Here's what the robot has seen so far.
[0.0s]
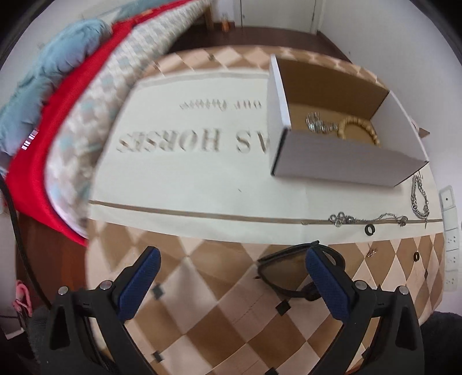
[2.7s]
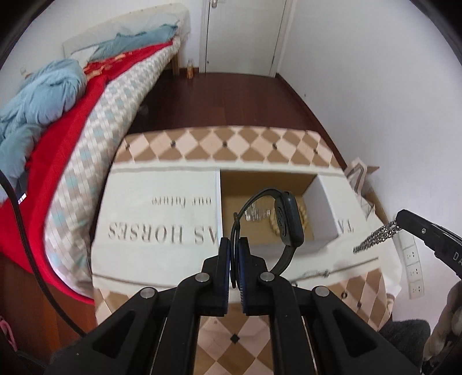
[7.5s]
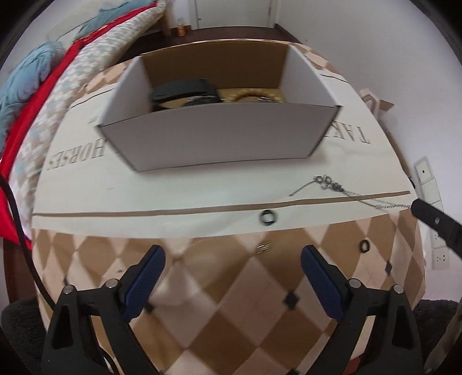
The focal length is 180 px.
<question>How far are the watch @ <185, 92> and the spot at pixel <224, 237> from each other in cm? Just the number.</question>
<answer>12.6</answer>
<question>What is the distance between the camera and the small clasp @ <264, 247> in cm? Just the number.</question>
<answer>13.6</answer>
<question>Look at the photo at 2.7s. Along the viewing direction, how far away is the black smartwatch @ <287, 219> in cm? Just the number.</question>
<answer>10.8</answer>
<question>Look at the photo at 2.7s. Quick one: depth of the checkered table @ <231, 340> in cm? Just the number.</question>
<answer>19.4</answer>
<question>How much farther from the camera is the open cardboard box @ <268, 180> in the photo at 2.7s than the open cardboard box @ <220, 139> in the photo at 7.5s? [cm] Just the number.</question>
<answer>16.4</answer>
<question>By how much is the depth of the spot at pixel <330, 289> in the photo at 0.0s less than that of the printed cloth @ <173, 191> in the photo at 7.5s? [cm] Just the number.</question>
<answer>7.9</answer>
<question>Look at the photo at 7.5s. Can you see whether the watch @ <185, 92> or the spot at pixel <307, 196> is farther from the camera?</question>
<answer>spot at pixel <307, 196></answer>
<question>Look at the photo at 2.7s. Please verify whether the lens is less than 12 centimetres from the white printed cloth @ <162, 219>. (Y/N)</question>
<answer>N</answer>
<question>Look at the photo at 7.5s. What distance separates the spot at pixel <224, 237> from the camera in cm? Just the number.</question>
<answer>13.9</answer>
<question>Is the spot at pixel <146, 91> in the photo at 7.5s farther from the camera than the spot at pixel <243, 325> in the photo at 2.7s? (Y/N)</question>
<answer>N</answer>
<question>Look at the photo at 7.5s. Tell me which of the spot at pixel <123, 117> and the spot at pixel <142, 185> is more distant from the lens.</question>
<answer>spot at pixel <142, 185></answer>
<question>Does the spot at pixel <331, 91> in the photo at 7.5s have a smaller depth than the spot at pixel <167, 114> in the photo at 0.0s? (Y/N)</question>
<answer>Y</answer>
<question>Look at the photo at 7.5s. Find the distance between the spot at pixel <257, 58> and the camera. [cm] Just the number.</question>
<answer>16.0</answer>
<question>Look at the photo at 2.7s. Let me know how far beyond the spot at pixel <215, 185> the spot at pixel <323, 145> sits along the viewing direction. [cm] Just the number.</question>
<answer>11.8</answer>
